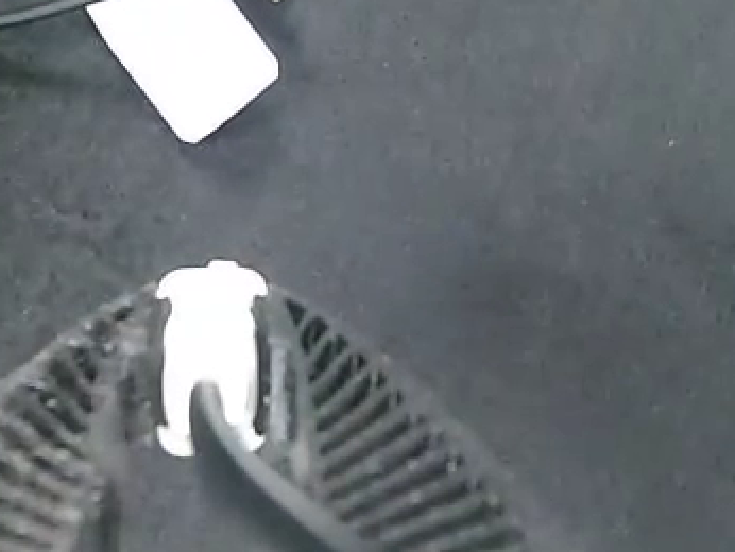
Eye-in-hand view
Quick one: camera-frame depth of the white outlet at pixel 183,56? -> 218 millimeters
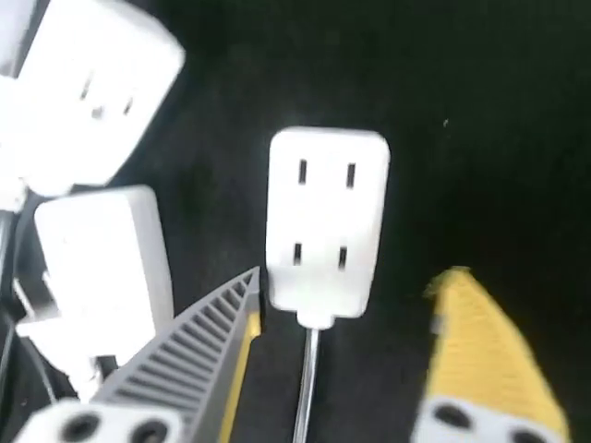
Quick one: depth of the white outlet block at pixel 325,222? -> 122 millimeters
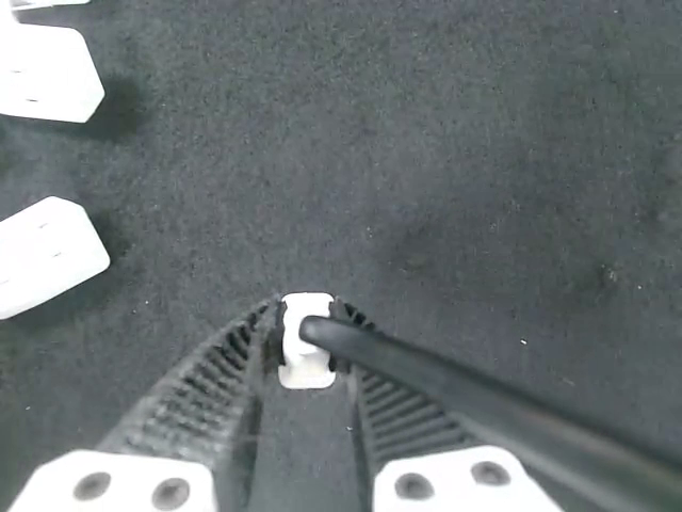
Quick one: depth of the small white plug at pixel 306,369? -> 120 millimeters
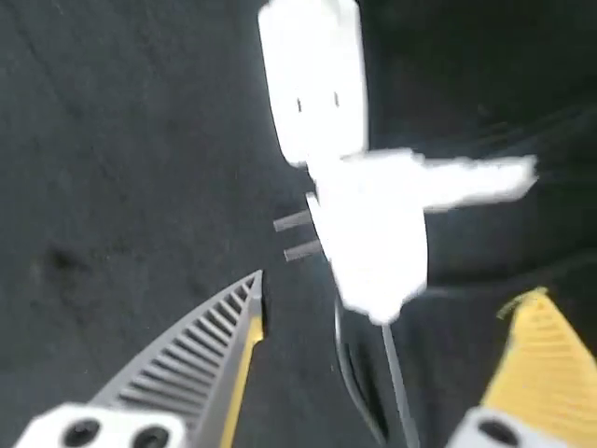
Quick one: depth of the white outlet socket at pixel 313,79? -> 147 millimeters
